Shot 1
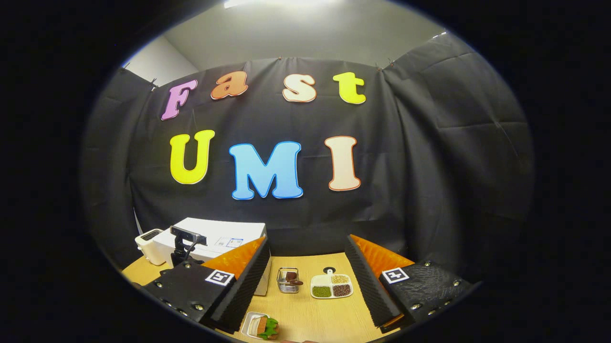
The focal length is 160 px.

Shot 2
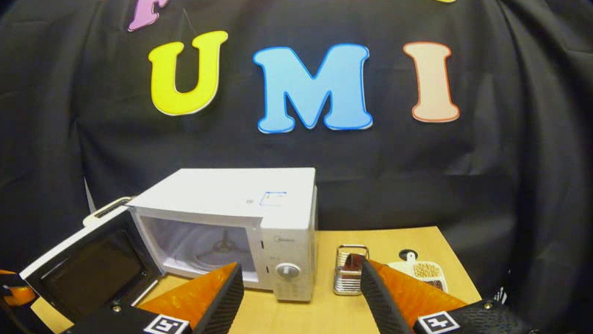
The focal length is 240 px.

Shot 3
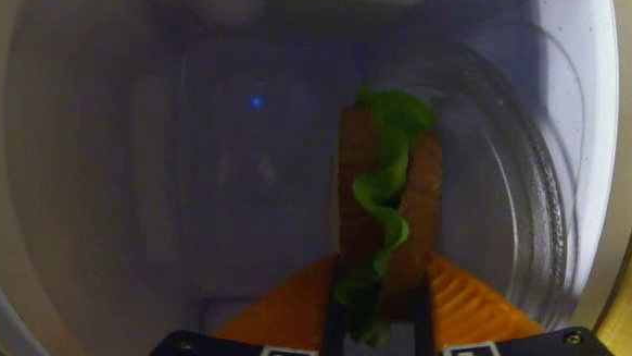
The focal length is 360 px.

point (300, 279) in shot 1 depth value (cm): 49
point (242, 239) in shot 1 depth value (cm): 45
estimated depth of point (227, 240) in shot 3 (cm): 35
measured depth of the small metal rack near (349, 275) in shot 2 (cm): 47
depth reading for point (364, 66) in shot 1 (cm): 77
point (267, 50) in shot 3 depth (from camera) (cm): 29
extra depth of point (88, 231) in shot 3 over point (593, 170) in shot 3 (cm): 7
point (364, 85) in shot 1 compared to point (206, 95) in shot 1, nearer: point (206, 95) in shot 1
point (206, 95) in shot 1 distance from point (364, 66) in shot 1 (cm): 105
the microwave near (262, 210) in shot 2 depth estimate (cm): 43
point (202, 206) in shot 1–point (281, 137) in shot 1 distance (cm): 57
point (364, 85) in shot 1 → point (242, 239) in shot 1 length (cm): 112
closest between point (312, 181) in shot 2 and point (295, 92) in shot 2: point (312, 181) in shot 2
